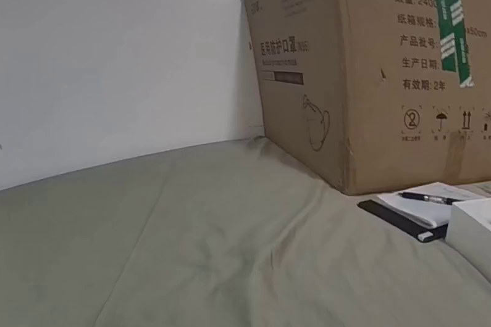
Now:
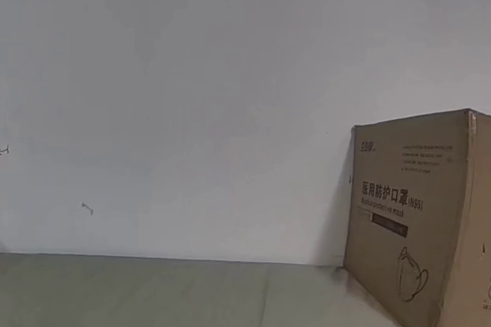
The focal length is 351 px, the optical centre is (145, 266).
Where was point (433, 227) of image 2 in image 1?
[322, 64]
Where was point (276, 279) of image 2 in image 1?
[186, 159]
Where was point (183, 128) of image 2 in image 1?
[63, 39]
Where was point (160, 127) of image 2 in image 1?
[41, 45]
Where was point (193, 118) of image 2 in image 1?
[70, 27]
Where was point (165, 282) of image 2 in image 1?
[72, 191]
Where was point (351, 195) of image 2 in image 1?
[254, 61]
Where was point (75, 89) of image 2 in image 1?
out of view
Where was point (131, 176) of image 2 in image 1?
[26, 100]
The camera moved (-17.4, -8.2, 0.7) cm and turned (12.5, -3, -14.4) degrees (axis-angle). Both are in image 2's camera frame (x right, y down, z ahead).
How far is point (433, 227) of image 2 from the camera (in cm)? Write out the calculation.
Match in image 1: (322, 64)
Lens distortion: too large to triangulate
Depth ≈ 58.5 cm
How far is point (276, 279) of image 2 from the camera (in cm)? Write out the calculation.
Match in image 1: (186, 159)
Lens distortion: too large to triangulate
Depth ≈ 98.3 cm
